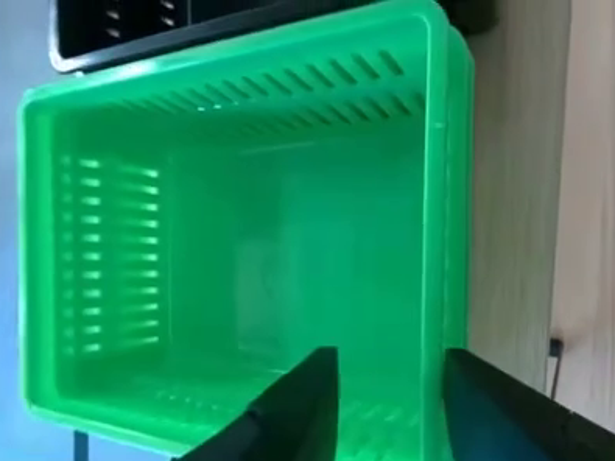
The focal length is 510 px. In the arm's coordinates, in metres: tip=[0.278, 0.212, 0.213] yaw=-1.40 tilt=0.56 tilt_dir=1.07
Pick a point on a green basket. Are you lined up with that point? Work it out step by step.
Green basket: at (245, 165)
Where the gripper would land: (479, 335)
Gap right in the picture ≈ -0.097 m
Gap up in the picture ≈ 0.068 m
Picture right, in the arm's axes = (cos(yaw), sin(yaw)) = (cos(-1.40), sin(-1.40)) = (0.170, -0.985)
Picture up, in the arm's axes = (-sin(yaw), cos(yaw)) = (0.985, 0.170)
Move = gap right × picture right + gap up × picture up = -0.097 × (0.170, -0.985) + 0.068 × (0.985, 0.170) = (0.050, 0.107) m
Target = tip + move = (0.278, 0.212) + (0.050, 0.107) = (0.328, 0.319) m
Distance to move = √(0.050² + 0.107²) = 0.118 m
Lined up (within 0.02 m)? 0.118 ≥ 0.02, so no
